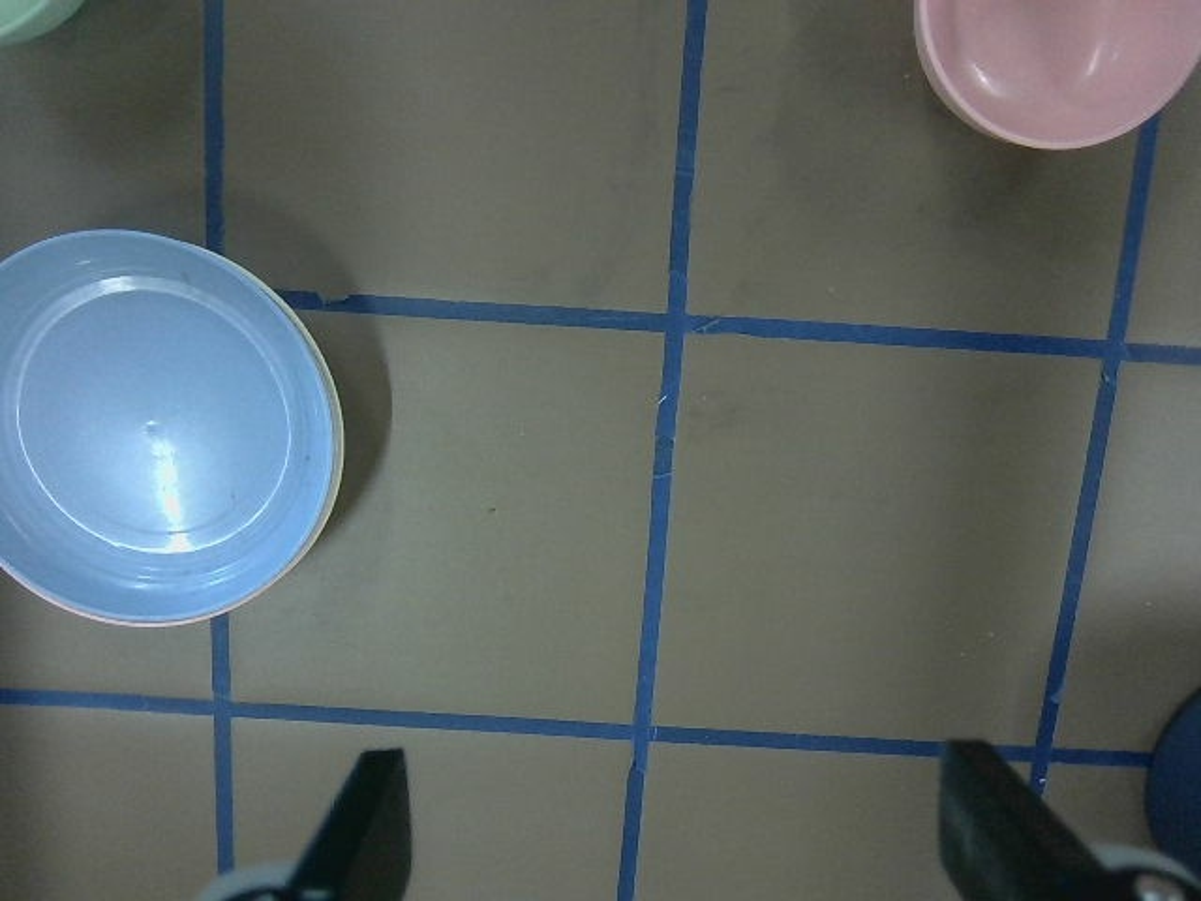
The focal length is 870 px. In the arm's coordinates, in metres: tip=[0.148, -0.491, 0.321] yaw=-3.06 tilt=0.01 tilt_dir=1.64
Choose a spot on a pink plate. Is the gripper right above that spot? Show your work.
Pink plate: at (1044, 74)
Spot straight below the gripper: (627, 480)
Offset right in the image ≈ 0.213 m
Offset up in the image ≈ 0.207 m
Image right, in the arm's axes = (cos(yaw), sin(yaw)) = (cos(-3.06), sin(-3.06)) = (-0.997, -0.082)
Image up, in the arm's axes = (-sin(yaw), cos(yaw)) = (0.082, -0.997)
Move = offset right · image right + offset up · image up = 0.213 · (-0.997, -0.082) + 0.207 · (0.082, -0.997) = (-0.195, -0.224) m
Goal = tip + move = (0.148, -0.491) + (-0.195, -0.224) = (-0.047, -0.715) m
Distance to move = √((-0.195)² + (-0.224)²) = 0.297 m
Lined up (within 0.02 m)? 0.297 ≥ 0.02, so no
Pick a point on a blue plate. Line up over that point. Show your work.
Blue plate: at (173, 421)
Spot straight below the gripper: (627, 480)
Offset right in the image ≈ -0.246 m
Offset up in the image ≈ 0.039 m
Image right, in the arm's axes = (cos(yaw), sin(yaw)) = (cos(-3.06), sin(-3.06)) = (-0.997, -0.082)
Image up, in the arm's axes = (-sin(yaw), cos(yaw)) = (0.082, -0.997)
Move = offset right · image right + offset up · image up = -0.246 · (-0.997, -0.082) + 0.039 · (0.082, -0.997) = (0.248, -0.019) m
Goal = tip + move = (0.148, -0.491) + (0.248, -0.019) = (0.396, -0.510) m
Distance to move = √(0.248² + (-0.019)²) = 0.249 m
Already lined up (within 0.02 m)? 0.249 ≥ 0.02, so no
